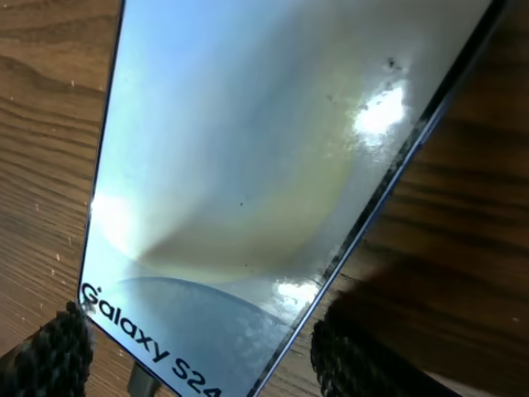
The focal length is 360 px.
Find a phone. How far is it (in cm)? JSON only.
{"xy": [278, 98], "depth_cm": 7.5}
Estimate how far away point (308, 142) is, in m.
0.075
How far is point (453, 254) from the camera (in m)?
0.076
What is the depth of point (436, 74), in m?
0.060
